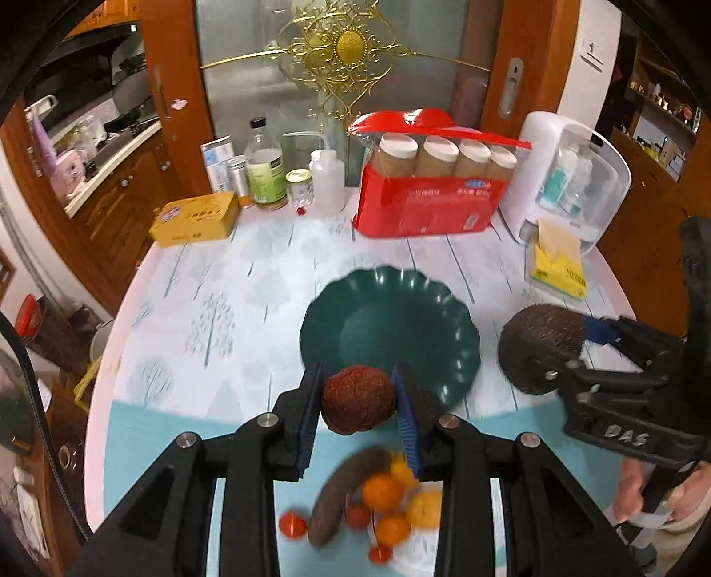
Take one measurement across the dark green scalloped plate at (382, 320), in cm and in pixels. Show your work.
Physical size ~ 24.6 cm
Opposite edges: (308, 304), (480, 354)
Size in the image = sqrt((480 - 308)**2 + (354 - 304)**2) = 179 px
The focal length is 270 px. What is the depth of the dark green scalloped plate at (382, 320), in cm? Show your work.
Depth = focal length * physical size / size in the image = 270 * 24.6 / 179 = 37.1 cm
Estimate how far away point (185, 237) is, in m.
0.467
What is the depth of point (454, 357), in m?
0.349
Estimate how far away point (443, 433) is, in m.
0.068
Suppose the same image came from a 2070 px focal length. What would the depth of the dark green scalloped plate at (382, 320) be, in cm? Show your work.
Depth = focal length * physical size / size in the image = 2070 * 24.6 / 179 = 284.5 cm
